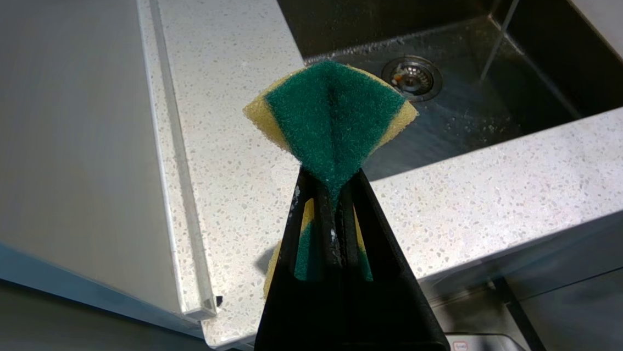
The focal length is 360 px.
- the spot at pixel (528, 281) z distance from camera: 0.896 metres
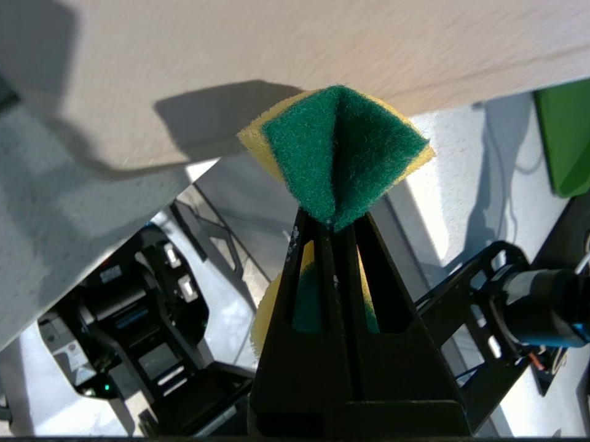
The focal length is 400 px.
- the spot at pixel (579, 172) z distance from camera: 0.688 metres
